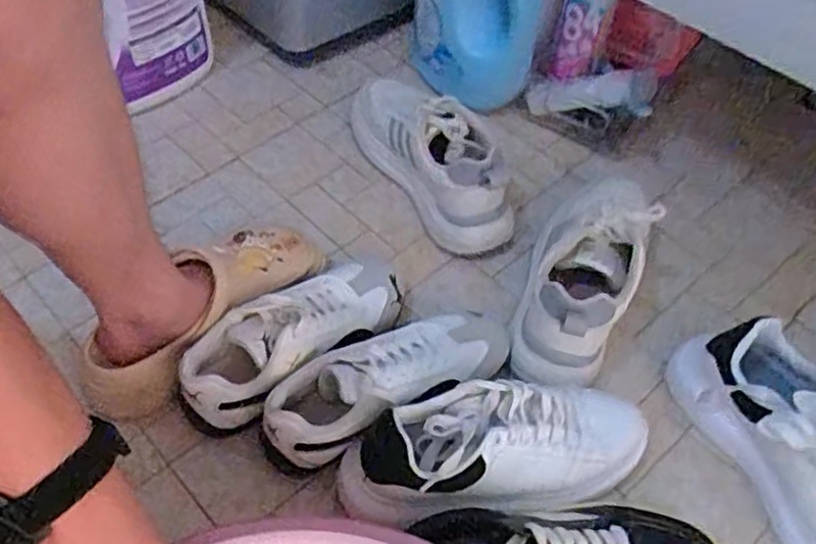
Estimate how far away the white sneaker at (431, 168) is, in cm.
81.5
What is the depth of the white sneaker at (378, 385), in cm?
65.8
